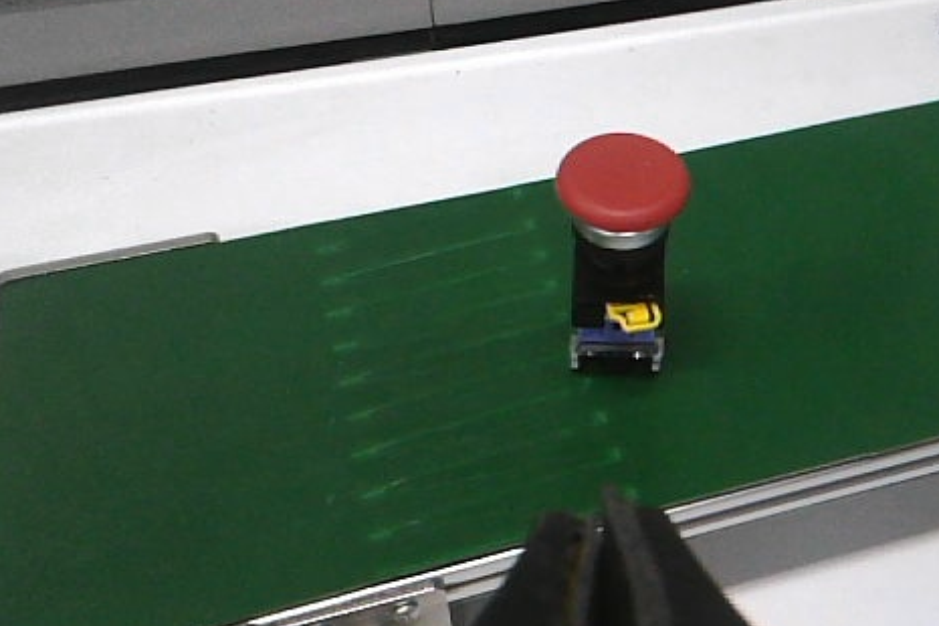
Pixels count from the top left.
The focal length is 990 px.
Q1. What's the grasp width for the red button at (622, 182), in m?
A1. 0.035 m

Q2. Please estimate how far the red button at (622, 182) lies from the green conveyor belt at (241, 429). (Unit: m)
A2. 0.146 m

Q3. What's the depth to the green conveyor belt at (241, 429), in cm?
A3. 31.4 cm

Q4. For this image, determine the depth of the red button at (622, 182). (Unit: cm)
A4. 26.6 cm

